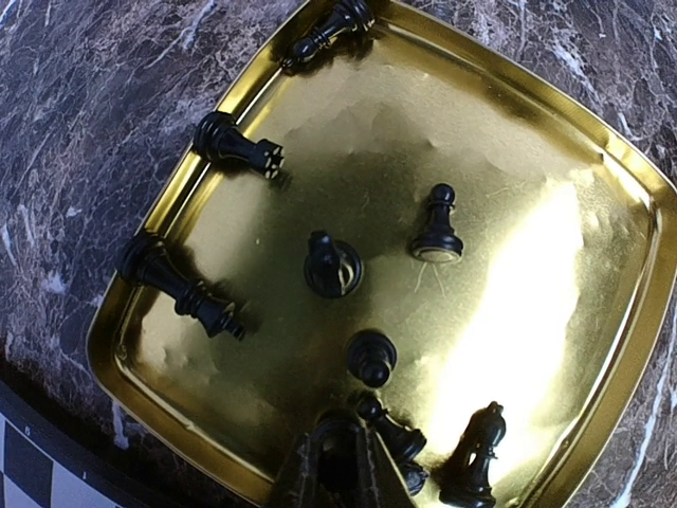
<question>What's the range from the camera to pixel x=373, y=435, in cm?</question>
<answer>approx. 8.8 cm</answer>
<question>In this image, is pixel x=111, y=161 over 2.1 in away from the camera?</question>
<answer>yes</answer>
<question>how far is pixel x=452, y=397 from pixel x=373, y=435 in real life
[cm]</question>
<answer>approx. 3.5 cm</answer>
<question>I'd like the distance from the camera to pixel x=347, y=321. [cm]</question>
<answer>approx. 11.3 cm</answer>
